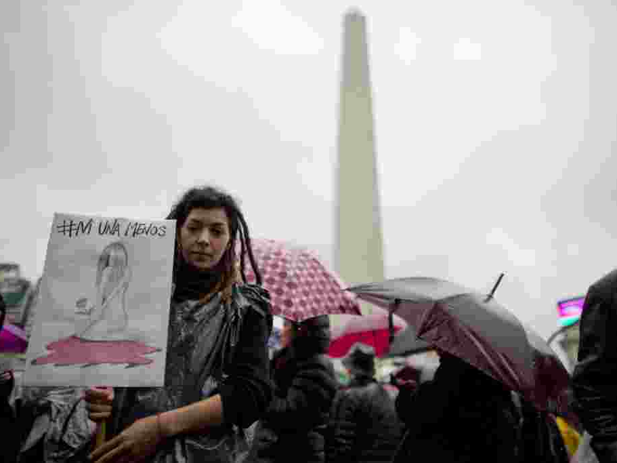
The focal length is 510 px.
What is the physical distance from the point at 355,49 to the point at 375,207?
330 inches

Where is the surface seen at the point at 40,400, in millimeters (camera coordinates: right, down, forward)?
(-1171, 736, 2182)

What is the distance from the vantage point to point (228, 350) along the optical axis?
1.54 m

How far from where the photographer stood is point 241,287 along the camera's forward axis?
1698 millimetres

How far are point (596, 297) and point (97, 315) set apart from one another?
5.80 ft

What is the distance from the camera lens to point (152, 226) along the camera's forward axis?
1511 mm

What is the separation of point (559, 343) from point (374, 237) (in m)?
10.6

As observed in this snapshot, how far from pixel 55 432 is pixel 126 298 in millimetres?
452

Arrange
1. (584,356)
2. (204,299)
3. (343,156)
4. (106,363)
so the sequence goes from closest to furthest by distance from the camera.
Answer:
(106,363)
(204,299)
(584,356)
(343,156)

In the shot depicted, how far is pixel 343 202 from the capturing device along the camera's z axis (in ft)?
84.4

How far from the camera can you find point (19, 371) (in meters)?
2.88

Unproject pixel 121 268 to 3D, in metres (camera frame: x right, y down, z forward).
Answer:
(-0.54, 0.11, 1.46)

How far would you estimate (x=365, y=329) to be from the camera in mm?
7518

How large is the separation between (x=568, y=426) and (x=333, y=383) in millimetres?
2592

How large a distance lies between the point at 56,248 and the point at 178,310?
0.40 meters

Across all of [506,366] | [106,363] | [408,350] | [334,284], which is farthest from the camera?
[408,350]

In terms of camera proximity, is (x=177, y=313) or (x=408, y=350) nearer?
(x=177, y=313)

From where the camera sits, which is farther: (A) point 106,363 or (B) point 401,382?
(B) point 401,382

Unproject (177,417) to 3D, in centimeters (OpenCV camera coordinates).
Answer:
(-36, 51, 138)

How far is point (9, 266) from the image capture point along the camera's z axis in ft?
37.9

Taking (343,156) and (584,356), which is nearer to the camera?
(584,356)

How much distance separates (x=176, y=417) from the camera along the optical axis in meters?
1.38

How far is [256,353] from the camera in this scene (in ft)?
5.13
